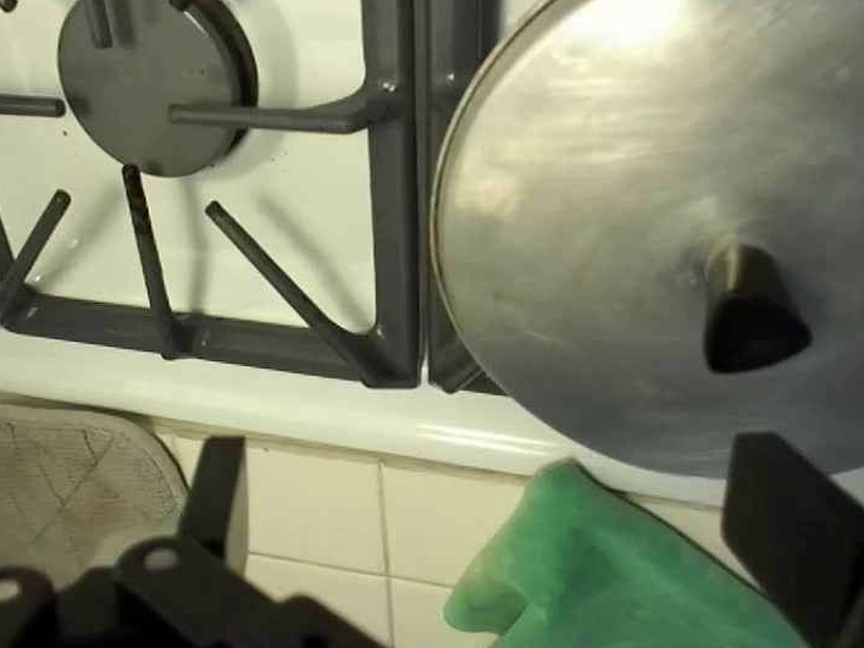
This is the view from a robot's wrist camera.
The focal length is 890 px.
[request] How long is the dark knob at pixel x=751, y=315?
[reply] 1.2 in.
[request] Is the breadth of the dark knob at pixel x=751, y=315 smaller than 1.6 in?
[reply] Yes.
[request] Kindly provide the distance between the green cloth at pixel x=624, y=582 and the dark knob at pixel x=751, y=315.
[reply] 9.5 in.
